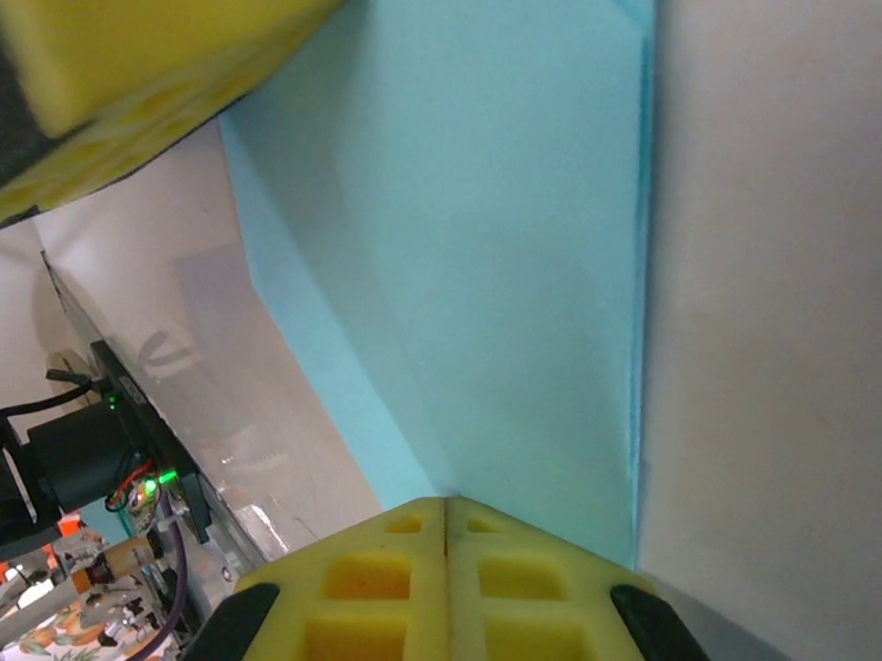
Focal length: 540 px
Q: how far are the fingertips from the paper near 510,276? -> About 4.9 cm.
